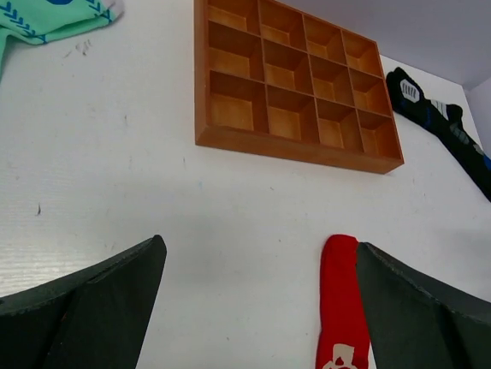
As the camera sees it, are both 'the gripper isn't right of the red sock at [343, 350]' and 'the red sock at [343, 350] isn't left of the gripper' true? yes
Which image half, left or right, should the arm drop a lid in so it is on the other side from the red sock at [343, 350]? left
